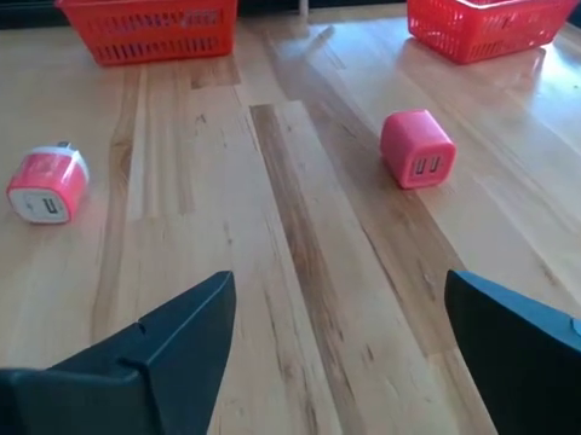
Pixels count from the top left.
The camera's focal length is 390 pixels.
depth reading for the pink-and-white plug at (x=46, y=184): 21.3 centimeters.
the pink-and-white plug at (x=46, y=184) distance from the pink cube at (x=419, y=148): 20.5 centimeters.
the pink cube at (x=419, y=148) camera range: 22.5 centimeters.
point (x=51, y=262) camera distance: 21.1 centimeters.
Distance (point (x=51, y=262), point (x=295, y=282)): 12.9 centimeters.
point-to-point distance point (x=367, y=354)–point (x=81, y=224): 17.4 centimeters.
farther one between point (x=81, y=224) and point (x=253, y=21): Point (x=253, y=21).
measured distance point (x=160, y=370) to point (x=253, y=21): 46.6 centimeters.
